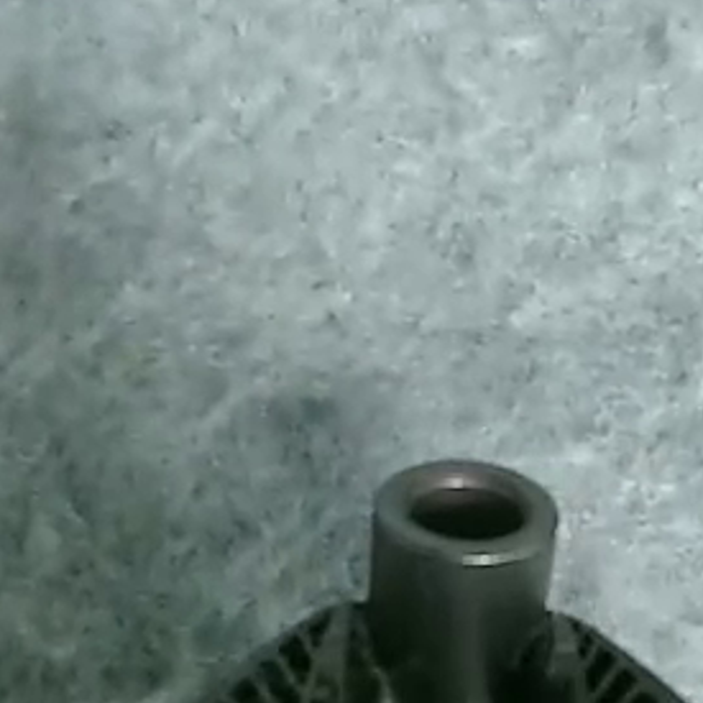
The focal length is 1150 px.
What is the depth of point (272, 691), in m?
0.112
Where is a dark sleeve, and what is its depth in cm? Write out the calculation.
Position in the image: (463, 632)
Opposite edges: (365, 635), (549, 648)
Size in the image = sqrt((549 - 365)^2 + (648 - 635)^2) = 184 px
Actual size: about 2.0 cm
Depth = focal length * actual size / size in the image = 1150 * 2.0 / 184 = 12.5 cm
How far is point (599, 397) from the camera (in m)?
0.174
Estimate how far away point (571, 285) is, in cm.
18.0
